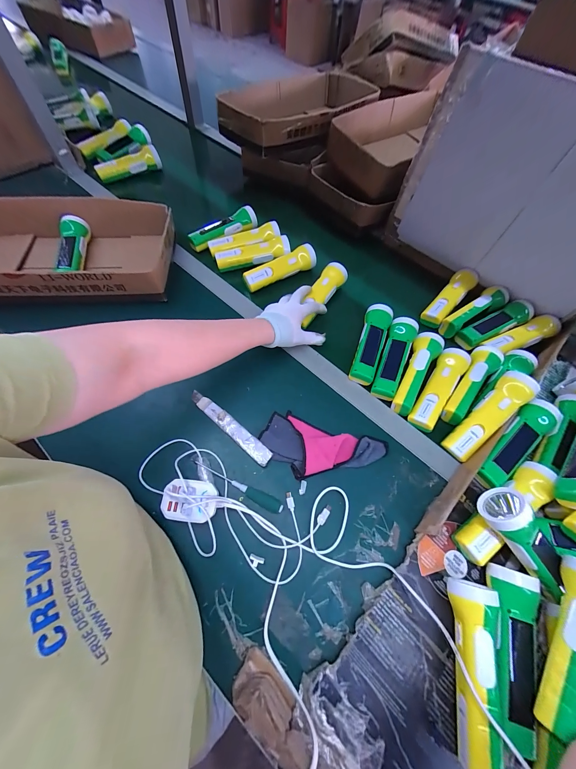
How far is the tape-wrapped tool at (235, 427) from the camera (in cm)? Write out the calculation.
Edge pixels: (193, 391), (269, 462)
Real size parallel to the image plane ≈ 16.9 cm
Apparent size = √((269 - 193)² + (462 - 391)²) = 104 px
Focal length ≈ 270 px
Depth = focal length · real size / apparent size = 270 · 16.9 / 104 = 43.9 cm
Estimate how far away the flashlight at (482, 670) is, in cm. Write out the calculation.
Edge pixels: (471, 583), (484, 768)
Real size parallel to the image plane ≈ 21.0 cm
Apparent size = √((484 - 471)² + (768 - 583)²) = 185 px
Depth = focal length · real size / apparent size = 270 · 21.0 / 185 = 30.6 cm
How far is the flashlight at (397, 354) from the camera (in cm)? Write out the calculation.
Edge pixels: (408, 317), (378, 398)
Real size parallel to the image plane ≈ 16.2 cm
Apparent size = √((408 - 378)² + (398 - 317)²) = 86 px
Depth = focal length · real size / apparent size = 270 · 16.2 / 86 = 50.9 cm
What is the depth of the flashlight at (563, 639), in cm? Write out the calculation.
Edge pixels: (566, 550), (564, 743)
Real size parallel to the image plane ≈ 20.2 cm
Apparent size = √((566 - 564)² + (743 - 550)²) = 193 px
Depth = focal length · real size / apparent size = 270 · 20.2 / 193 = 28.3 cm
